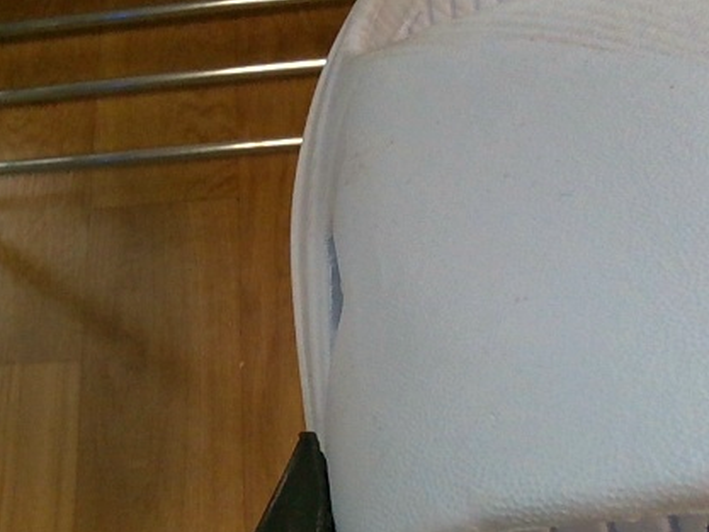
[INFO] pixel [628, 11] camera range: 9.2 cm
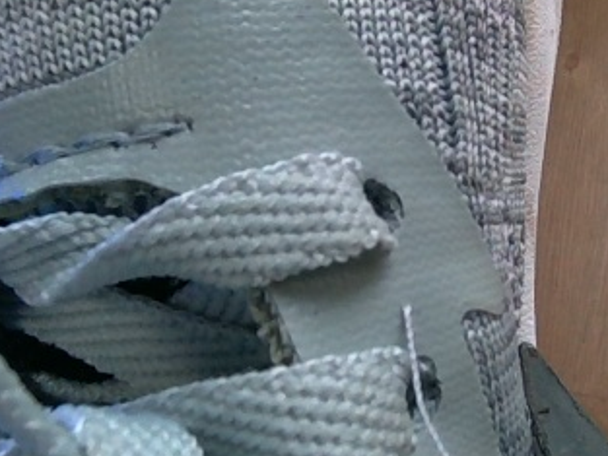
[INFO] pixel [14, 92] camera range: 8.0 cm
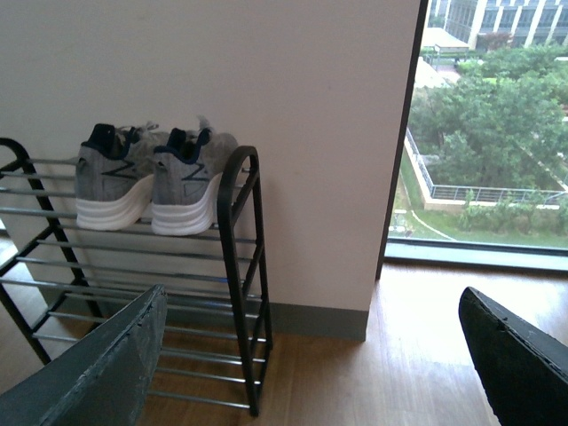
[INFO] pixel [554, 91] camera range: 86.0 cm
